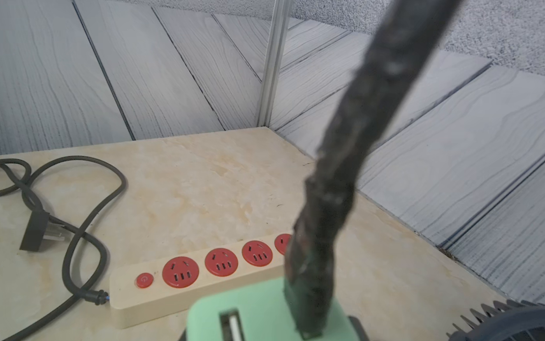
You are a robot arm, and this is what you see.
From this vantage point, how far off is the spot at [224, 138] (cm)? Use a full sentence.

Looking through the camera, the spot at [224, 138] is about 58cm away.

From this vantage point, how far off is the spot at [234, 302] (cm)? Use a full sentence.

Looking through the camera, the spot at [234, 302] is about 7cm away.

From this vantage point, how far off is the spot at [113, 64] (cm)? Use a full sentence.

Looking through the camera, the spot at [113, 64] is about 47cm away.

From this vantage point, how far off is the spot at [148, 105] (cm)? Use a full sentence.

Looking through the camera, the spot at [148, 105] is about 54cm away.

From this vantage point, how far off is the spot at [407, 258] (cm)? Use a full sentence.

Looking through the camera, the spot at [407, 258] is about 39cm away.

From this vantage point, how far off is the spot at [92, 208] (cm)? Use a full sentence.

Looking through the camera, the spot at [92, 208] is about 33cm away.

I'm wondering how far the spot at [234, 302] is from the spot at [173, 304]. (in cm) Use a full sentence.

The direct distance between the spot at [173, 304] and the spot at [234, 302] works out to 22cm.

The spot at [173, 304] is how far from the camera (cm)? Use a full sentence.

The spot at [173, 304] is at a depth of 24cm.

